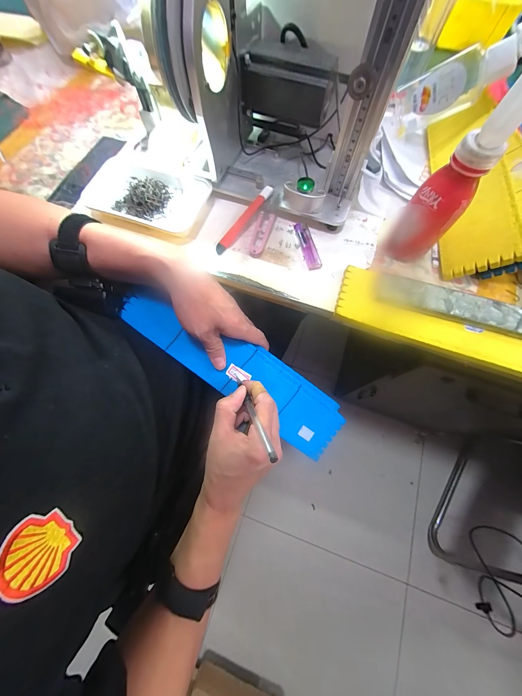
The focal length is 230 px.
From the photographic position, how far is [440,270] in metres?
0.315

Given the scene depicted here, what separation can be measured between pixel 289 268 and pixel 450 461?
37.59 inches

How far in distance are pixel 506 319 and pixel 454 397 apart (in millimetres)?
286

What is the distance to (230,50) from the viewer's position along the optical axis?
0.258m

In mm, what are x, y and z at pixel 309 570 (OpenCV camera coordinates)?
(147, 680, 722)

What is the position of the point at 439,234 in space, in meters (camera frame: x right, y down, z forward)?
(0.215, -0.137, 0.280)

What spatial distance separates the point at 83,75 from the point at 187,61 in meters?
0.497

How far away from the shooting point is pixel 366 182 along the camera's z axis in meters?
0.341

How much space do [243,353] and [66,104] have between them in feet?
1.921

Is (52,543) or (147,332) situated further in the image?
(147,332)

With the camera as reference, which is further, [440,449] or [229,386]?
[440,449]

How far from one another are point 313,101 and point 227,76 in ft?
0.357

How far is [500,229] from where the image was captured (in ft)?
0.921

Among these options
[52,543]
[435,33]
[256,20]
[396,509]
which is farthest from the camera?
[396,509]

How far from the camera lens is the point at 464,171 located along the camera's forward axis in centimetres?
22.5

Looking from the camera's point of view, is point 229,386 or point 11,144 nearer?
point 229,386

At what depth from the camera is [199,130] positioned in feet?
1.195

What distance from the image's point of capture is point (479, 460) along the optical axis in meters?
0.820

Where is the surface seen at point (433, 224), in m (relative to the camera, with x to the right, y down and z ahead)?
(0.203, -0.147, 0.274)

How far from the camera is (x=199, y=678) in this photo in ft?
1.896

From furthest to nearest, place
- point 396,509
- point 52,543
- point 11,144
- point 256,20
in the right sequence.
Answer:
point 396,509 > point 11,144 > point 256,20 > point 52,543

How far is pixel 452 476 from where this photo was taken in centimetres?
81.0

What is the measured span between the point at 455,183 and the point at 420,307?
0.414ft
